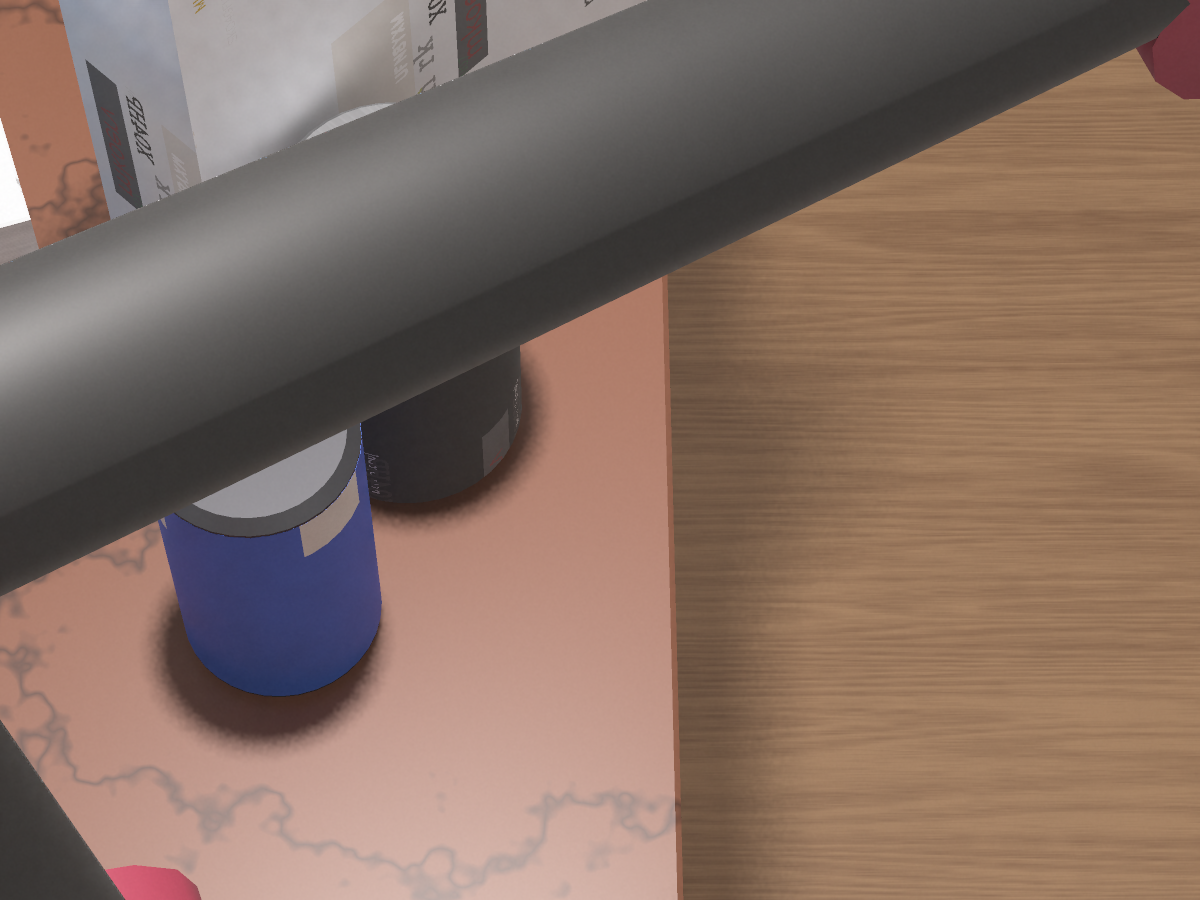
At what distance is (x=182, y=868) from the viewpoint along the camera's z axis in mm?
976

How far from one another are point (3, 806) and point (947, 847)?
1178 mm

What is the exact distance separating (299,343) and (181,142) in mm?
350

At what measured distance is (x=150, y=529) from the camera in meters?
1.035

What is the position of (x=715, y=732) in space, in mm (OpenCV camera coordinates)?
(68, 166, 1789)

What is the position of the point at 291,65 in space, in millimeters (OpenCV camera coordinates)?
(-94, -117, 929)

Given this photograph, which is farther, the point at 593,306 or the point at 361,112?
the point at 361,112

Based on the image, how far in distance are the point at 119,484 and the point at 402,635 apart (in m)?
0.454

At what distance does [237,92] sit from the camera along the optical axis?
3.001 ft

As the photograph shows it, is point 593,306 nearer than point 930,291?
Yes

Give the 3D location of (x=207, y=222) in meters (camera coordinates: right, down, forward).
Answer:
(-0.076, -0.044, 0.587)

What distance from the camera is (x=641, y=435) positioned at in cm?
105.5

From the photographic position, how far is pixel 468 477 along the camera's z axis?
103.2 centimetres

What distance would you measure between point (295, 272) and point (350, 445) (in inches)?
12.93

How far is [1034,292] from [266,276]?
140.0 centimetres

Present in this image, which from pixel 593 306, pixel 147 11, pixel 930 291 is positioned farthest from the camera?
pixel 930 291

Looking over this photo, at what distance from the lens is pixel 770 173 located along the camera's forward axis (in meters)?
0.665

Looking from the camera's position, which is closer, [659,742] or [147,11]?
[147,11]

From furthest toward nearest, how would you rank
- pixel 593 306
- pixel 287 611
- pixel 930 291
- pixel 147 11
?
pixel 930 291, pixel 287 611, pixel 147 11, pixel 593 306

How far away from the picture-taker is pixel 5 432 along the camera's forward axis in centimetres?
54.8

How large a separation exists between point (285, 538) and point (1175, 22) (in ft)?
1.013

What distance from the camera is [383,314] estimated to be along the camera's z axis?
23.57 inches

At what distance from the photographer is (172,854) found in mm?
978
